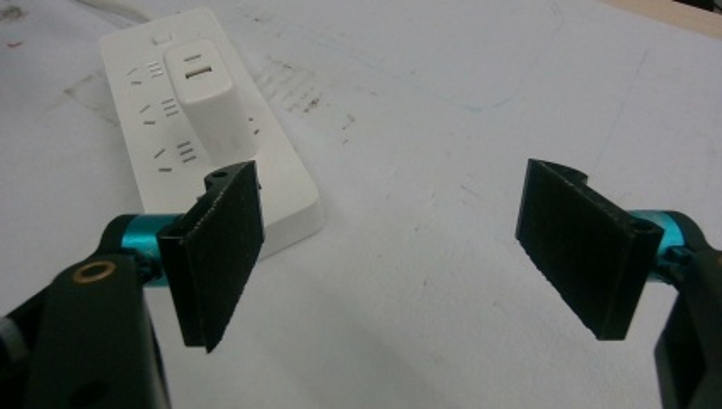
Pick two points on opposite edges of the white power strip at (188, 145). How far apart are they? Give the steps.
True size ≈ 8.7 cm
Endpoints: (136, 177), (265, 101)
Size in pixels = √((265 − 136)² + (177 − 101)²) = 150 px
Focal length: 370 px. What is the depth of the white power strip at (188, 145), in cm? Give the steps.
Distance from the camera = focal length × true size ÷ size in pixels = 370 × 8.7 ÷ 150 = 21.5 cm
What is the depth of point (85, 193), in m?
0.237
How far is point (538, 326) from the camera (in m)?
0.189
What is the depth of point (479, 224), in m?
0.221
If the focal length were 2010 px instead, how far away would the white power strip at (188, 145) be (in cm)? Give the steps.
Distance from the camera = focal length × true size ÷ size in pixels = 2010 × 8.7 ÷ 150 = 116.6 cm
